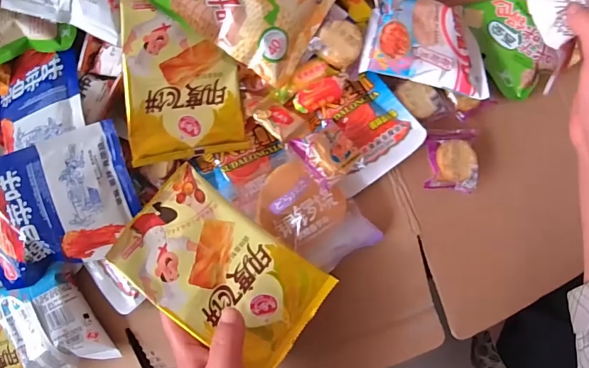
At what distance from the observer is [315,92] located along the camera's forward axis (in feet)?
1.249

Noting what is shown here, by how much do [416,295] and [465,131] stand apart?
0.163 meters

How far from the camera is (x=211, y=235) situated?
33.6 centimetres

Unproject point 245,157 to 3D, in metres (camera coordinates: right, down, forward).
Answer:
(-0.043, -0.023, 0.389)

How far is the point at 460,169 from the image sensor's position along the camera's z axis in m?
0.378

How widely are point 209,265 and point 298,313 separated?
76 mm

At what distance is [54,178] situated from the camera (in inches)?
12.85

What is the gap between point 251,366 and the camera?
12.15 inches

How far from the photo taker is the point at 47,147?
12.76 inches

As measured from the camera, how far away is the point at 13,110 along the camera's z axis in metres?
0.350

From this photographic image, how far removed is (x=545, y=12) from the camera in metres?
0.260

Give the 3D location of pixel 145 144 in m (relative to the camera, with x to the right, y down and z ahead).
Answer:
(-0.125, -0.030, 0.352)

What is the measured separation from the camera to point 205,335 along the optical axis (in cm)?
31.1

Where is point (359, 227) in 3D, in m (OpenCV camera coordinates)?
(0.054, 0.037, 0.364)

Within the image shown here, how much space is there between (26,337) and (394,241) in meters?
0.357
